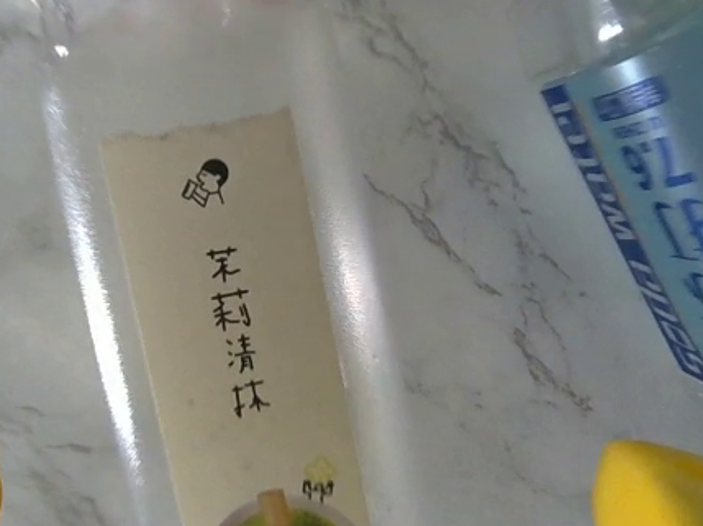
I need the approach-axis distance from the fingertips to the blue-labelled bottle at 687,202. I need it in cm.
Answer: Approximately 3.6 centimetres.
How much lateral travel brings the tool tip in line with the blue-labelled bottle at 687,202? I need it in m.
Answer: Best guess: 0.069 metres to the right.
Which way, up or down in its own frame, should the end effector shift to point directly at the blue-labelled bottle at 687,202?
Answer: It's up.
